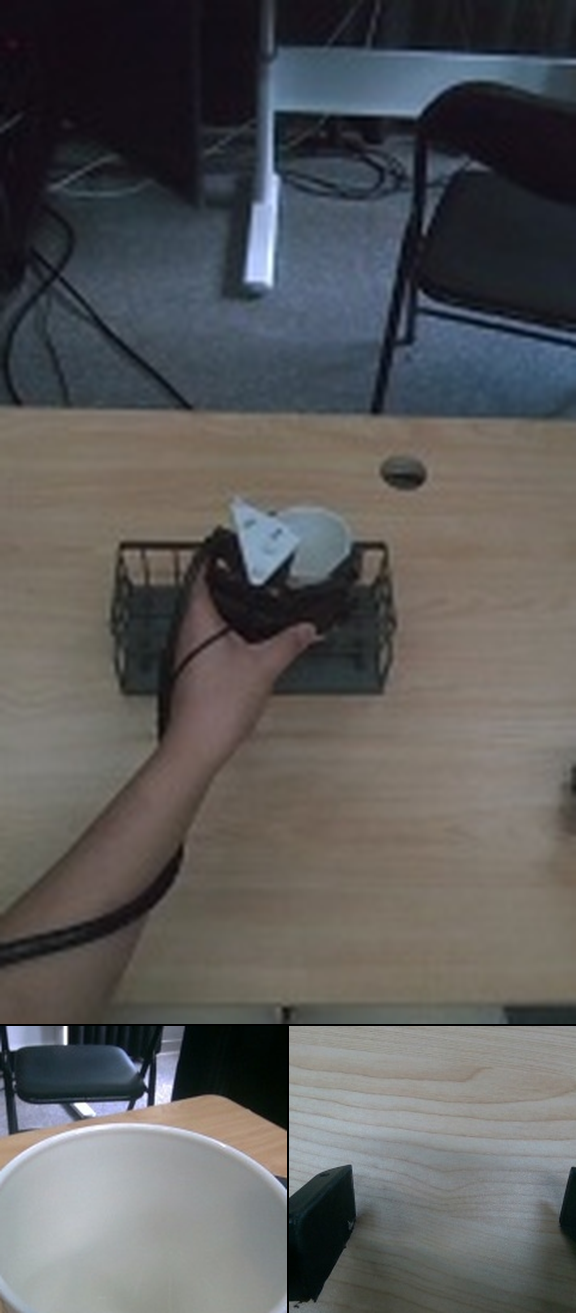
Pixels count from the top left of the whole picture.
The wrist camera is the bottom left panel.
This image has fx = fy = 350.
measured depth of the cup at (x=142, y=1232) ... 116 mm.
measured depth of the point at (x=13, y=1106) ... 983 mm.
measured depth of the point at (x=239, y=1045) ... 1309 mm.
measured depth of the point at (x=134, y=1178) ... 104 mm.
